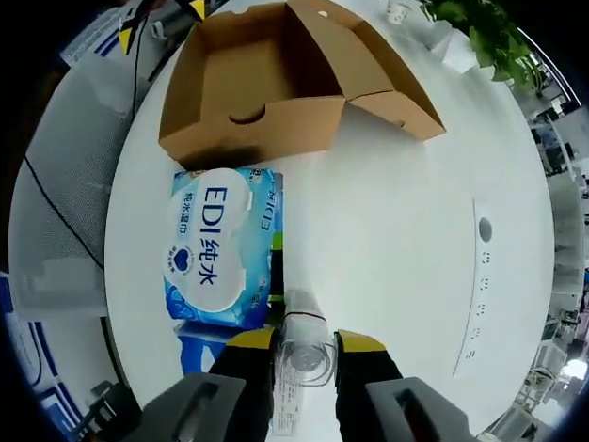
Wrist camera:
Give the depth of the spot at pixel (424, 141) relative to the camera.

8.8 inches.

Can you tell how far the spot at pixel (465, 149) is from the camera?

8.9 inches.

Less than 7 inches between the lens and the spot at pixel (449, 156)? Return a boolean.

False

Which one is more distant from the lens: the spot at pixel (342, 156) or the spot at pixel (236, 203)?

The spot at pixel (342, 156).

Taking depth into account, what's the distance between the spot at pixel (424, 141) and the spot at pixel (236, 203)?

10.3 inches.

